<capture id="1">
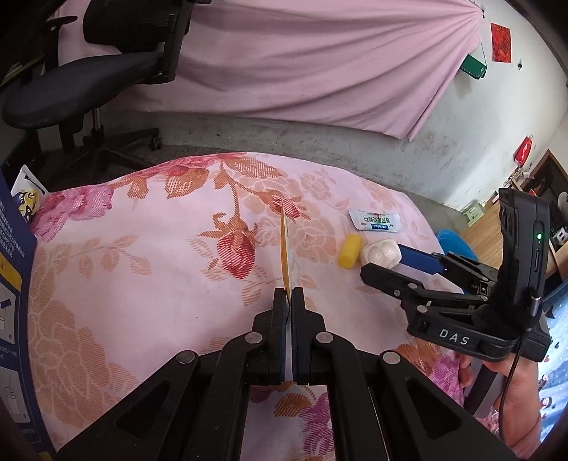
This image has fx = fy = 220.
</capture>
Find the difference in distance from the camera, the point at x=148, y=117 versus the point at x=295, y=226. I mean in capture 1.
~55.0 centimeters
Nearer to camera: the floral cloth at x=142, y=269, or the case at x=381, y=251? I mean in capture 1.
the floral cloth
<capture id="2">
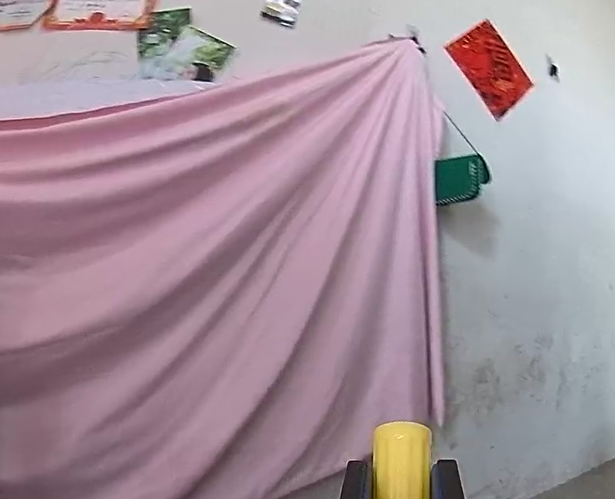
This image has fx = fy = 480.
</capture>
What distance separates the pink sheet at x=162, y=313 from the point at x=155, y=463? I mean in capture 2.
~31.6 centimeters
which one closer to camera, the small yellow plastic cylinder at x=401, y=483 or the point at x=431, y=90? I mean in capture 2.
the small yellow plastic cylinder at x=401, y=483
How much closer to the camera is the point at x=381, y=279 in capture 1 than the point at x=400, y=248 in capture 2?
106.1 centimeters
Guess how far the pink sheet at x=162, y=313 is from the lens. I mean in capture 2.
~96.7 centimeters
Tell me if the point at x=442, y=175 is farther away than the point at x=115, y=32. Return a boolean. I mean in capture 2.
true
